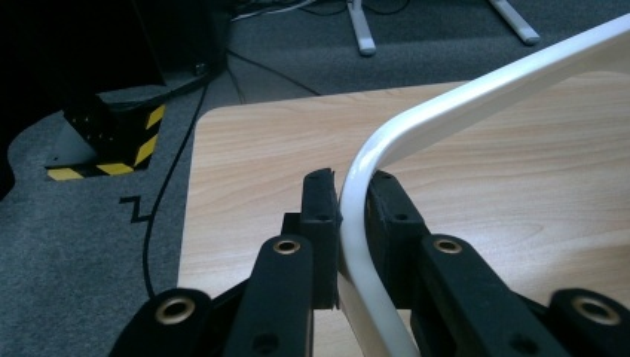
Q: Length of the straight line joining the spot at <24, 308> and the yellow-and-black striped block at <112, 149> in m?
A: 0.519
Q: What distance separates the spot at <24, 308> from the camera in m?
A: 0.816
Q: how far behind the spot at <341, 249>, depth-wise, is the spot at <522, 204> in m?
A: 0.173
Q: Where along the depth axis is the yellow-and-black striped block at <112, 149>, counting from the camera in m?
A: 1.102
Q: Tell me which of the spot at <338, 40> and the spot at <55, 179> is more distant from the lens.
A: spot at <338, 40>
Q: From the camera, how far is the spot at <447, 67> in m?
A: 1.355
